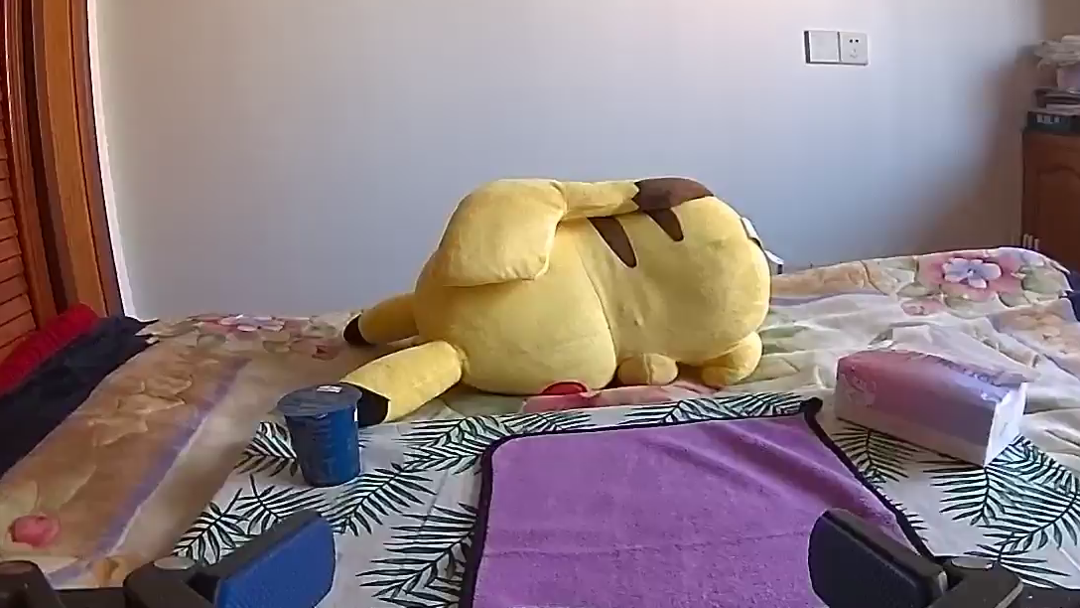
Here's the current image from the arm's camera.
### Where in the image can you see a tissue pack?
<927, 403>

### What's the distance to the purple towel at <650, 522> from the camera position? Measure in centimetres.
47.1

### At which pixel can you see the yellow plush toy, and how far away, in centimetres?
<580, 293>, 73.2 centimeters

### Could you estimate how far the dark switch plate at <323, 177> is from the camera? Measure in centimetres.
Not in frame

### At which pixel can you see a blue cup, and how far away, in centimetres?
<322, 438>, 52.5 centimeters

